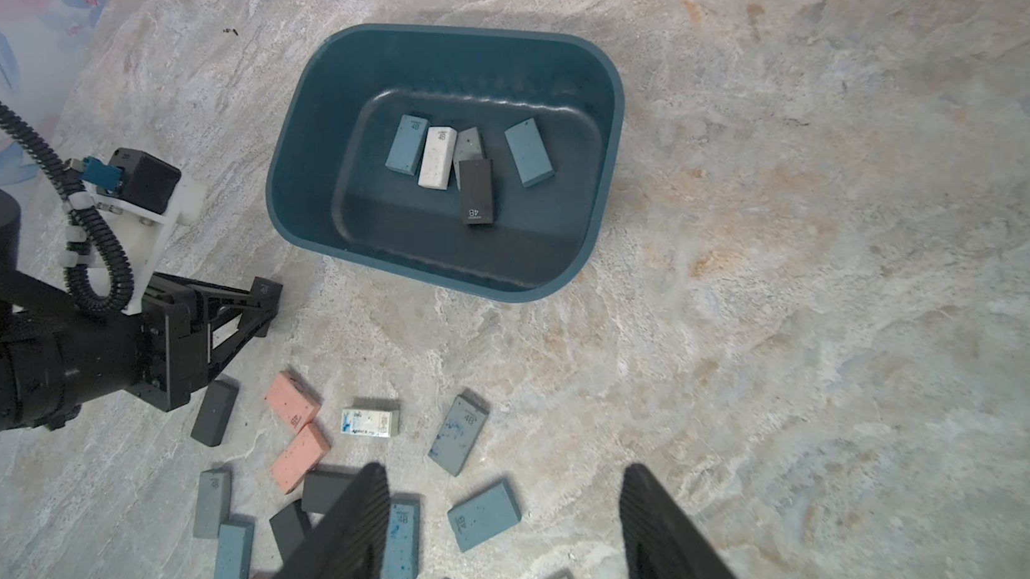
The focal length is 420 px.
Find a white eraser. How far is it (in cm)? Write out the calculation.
Location: (440, 139)
Edge pixels: (432, 188), (443, 127)
Size in the image = √((443 − 432)² + (188 − 127)²) = 62 px
Actual size ≈ 4.6 cm
Depth = focal length × actual size ÷ size in the image = 420 × 4.6 ÷ 62 = 31.2 cm
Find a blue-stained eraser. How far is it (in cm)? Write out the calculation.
Location: (482, 517)
Edge pixels: (453, 532), (515, 499)
Size in the image = √((515 − 453)² + (532 − 499)²) = 70 px
Actual size ≈ 4.6 cm
Depth = focal length × actual size ÷ size in the image = 420 × 4.6 ÷ 70 = 27.6 cm
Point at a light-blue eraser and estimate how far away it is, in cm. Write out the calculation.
Location: (524, 136)
Edge pixels: (518, 124), (539, 181)
Size in the image = √((539 − 518)² + (181 − 124)²) = 61 px
Actual size ≈ 4.6 cm
Depth = focal length × actual size ÷ size in the image = 420 × 4.6 ÷ 61 = 31.7 cm
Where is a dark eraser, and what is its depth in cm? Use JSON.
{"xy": [223, 410], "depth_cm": 34.8}
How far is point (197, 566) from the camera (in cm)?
33.3
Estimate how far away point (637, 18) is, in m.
0.330
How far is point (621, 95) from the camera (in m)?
0.250
